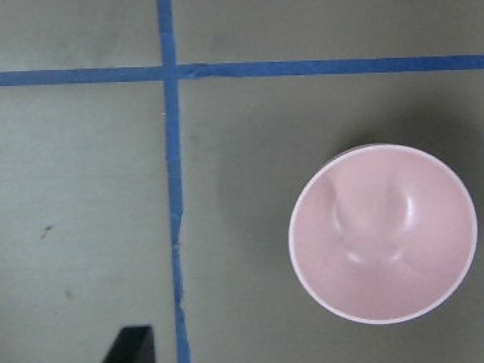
In the direction the gripper is pointing, how far off is the bowl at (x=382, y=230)?
Approx. 11.1 in.
Is the bowl on the gripper's line, within 2 in? Yes or no?
No.
